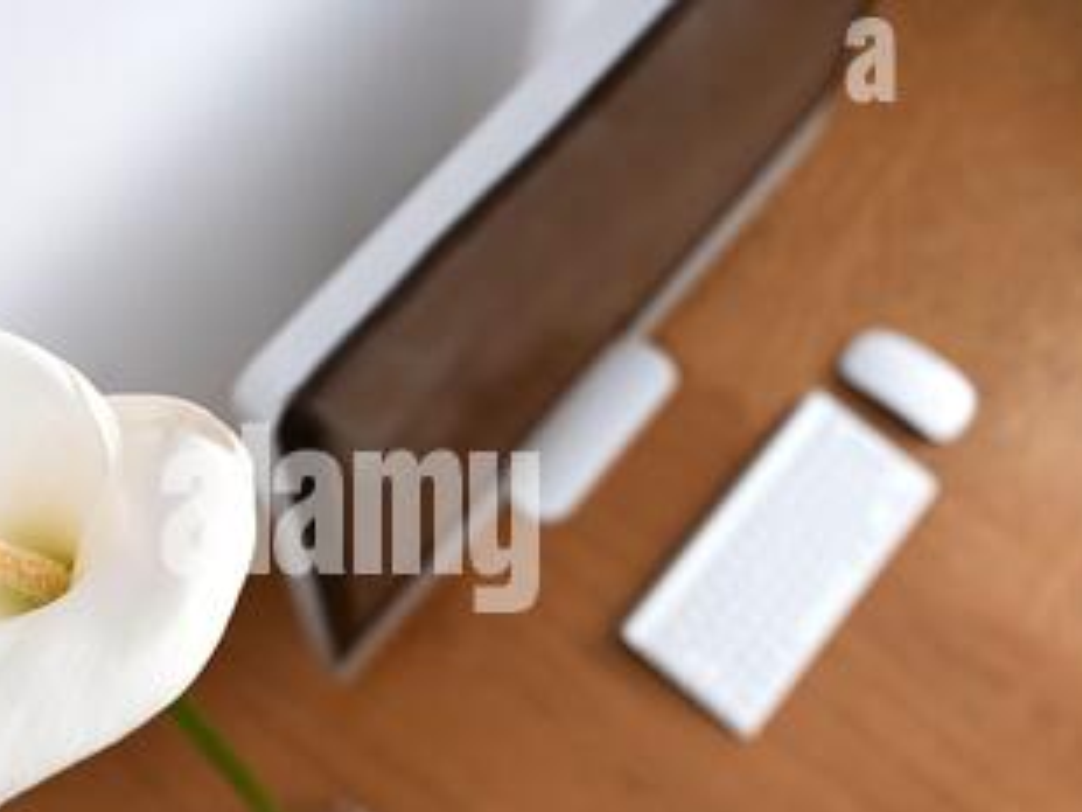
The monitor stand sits 5 ft from the camera.
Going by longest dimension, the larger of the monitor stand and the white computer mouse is the monitor stand.
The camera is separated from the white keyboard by 5 ft.
